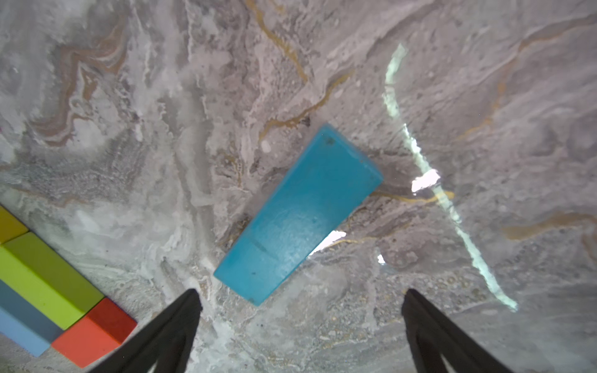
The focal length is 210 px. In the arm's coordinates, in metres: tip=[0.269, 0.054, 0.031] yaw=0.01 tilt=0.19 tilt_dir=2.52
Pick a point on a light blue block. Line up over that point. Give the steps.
Light blue block: at (332, 177)
Spot straight below the gripper: (306, 267)
Gap right in the image ≈ 0.012 m
Gap up in the image ≈ 0.055 m
Image right, in the arm's axes = (cos(yaw), sin(yaw)) = (cos(0.01), sin(0.01)) = (1.000, 0.010)
Image up, in the arm's axes = (-sin(yaw), cos(yaw)) = (-0.010, 1.000)
Move = gap right · image right + gap up · image up = 0.012 · (1.000, 0.010) + 0.055 · (-0.010, 1.000) = (0.011, 0.055) m
Target = tip + move = (0.269, 0.054) + (0.011, 0.055) = (0.280, 0.109) m
Length of the move = √(0.011² + 0.055²) = 0.056 m
Lined up before moving (within 0.02 m)? 0.056 ≥ 0.02, so no
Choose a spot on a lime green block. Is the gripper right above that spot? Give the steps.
Lime green block: at (69, 286)
Spot straight below the gripper: (306, 267)
Gap right in the image ≈ -0.154 m
Gap up in the image ≈ -0.026 m
Image right, in the arm's axes = (cos(yaw), sin(yaw)) = (cos(0.01), sin(0.01)) = (1.000, 0.010)
Image up, in the arm's axes = (-sin(yaw), cos(yaw)) = (-0.010, 1.000)
Move = gap right · image right + gap up · image up = -0.154 · (1.000, 0.010) + (-0.026) · (-0.010, 1.000) = (-0.154, -0.028) m
Target = tip + move = (0.269, 0.054) + (-0.154, -0.028) = (0.115, 0.026) m
Length of the move = √((-0.154)² + (-0.028)²) = 0.157 m
Lined up (within 0.02 m)? 0.157 ≥ 0.02, so no
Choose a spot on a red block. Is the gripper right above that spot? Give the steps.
Red block: at (100, 332)
Spot straight below the gripper: (306, 267)
Gap right in the image ≈ -0.136 m
Gap up in the image ≈ -0.055 m
Image right, in the arm's axes = (cos(yaw), sin(yaw)) = (cos(0.01), sin(0.01)) = (1.000, 0.010)
Image up, in the arm's axes = (-sin(yaw), cos(yaw)) = (-0.010, 1.000)
Move = gap right · image right + gap up · image up = -0.136 · (1.000, 0.010) + (-0.055) · (-0.010, 1.000) = (-0.135, -0.056) m
Target = tip + move = (0.269, 0.054) + (-0.135, -0.056) = (0.134, -0.002) m
Length of the move = √((-0.135)² + (-0.056)²) = 0.146 m
Lined up (within 0.02 m)? 0.146 ≥ 0.02, so no
